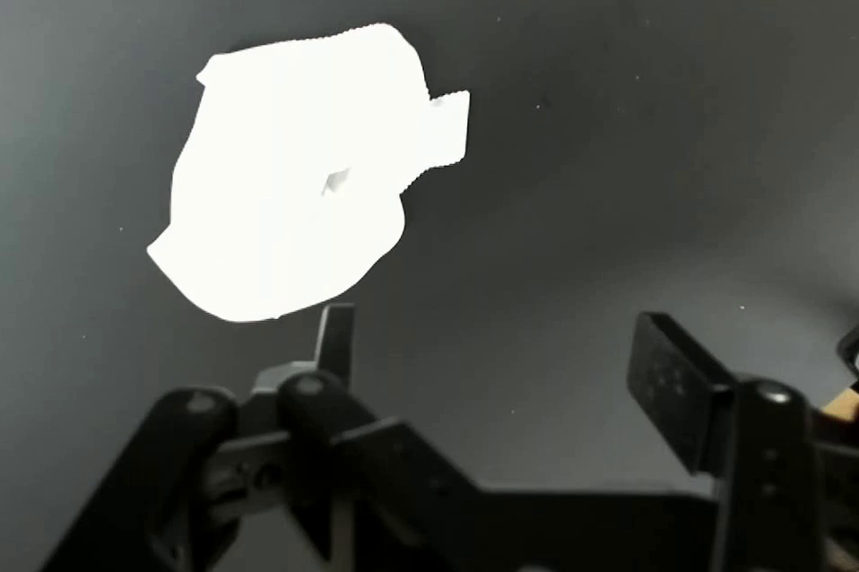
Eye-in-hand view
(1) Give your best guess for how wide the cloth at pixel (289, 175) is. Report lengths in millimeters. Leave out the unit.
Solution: 133
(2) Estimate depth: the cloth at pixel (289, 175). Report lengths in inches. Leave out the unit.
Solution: 13.9
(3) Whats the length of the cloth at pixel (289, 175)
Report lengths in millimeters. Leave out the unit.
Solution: 188
